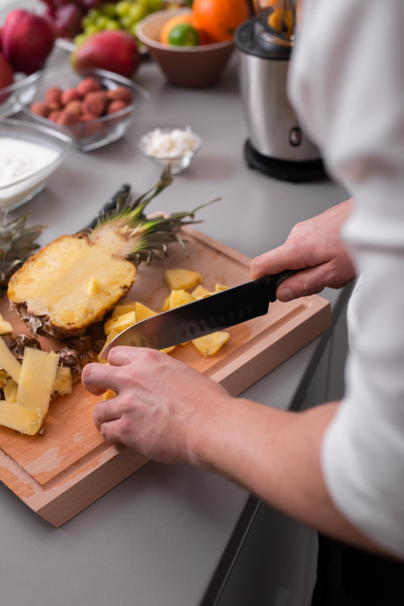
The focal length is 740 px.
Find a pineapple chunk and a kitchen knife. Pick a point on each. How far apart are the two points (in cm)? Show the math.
Pineapple chunk: at (37, 380), depth ~ 68.2 cm
Kitchen knife: at (203, 315), depth ~ 68.8 cm
Difference in the image plane ~ 16.4 cm
Depth difference = 68.8 - 68.2 = 0.6 cm
Straight-line distance = sqrt(difference in the image plane**2 + depth difference**2) = sqrt(16.4**2 + 0.6**2) = 16.4 cm
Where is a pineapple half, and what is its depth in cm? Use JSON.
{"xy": [93, 266], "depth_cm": 77.1}
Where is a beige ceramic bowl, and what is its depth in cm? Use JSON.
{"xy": [184, 56], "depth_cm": 109.0}
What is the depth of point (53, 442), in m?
0.662
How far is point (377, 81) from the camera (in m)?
0.441
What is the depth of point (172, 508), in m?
0.644
